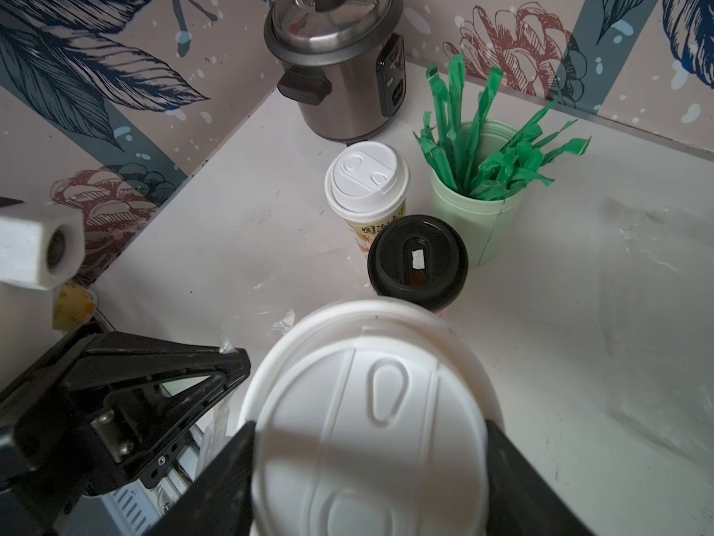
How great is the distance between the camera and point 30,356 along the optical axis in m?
0.159

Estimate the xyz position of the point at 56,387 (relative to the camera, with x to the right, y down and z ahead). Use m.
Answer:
(-0.138, 0.051, 0.145)

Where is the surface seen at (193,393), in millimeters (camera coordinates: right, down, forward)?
(-99, 71, 188)

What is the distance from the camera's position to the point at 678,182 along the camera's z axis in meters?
0.415

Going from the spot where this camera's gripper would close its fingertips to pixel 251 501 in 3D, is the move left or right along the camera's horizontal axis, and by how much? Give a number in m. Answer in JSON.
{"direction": "left", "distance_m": 0.035}

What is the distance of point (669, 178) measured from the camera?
0.420 m

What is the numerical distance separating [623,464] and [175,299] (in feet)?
2.092

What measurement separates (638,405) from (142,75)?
857 mm

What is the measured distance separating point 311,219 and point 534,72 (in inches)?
18.43

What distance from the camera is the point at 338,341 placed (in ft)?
0.300

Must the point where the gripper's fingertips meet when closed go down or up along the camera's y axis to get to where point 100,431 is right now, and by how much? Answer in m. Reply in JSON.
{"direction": "down", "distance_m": 0.025}

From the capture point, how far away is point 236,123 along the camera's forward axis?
70.9cm

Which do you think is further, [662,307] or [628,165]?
[628,165]

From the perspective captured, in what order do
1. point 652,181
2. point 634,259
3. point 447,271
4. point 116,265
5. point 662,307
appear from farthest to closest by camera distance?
1. point 116,265
2. point 652,181
3. point 634,259
4. point 662,307
5. point 447,271

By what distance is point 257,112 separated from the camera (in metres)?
0.646

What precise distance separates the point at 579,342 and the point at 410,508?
39.3 centimetres

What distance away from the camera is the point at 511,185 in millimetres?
259

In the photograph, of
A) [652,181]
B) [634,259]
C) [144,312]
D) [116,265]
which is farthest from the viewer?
[116,265]

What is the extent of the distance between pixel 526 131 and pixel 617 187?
27.0 centimetres

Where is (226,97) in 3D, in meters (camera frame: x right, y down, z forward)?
(-0.283, -0.345, 0.662)

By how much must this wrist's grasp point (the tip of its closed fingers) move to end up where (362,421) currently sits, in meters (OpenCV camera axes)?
(-0.003, -0.009, -0.009)

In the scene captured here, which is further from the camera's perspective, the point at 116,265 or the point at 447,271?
the point at 116,265

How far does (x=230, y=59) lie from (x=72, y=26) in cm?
25.1

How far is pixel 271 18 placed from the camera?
0.433m

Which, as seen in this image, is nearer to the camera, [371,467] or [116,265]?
[371,467]

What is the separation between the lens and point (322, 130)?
0.520 metres

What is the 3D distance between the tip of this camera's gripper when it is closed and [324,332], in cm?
3.4
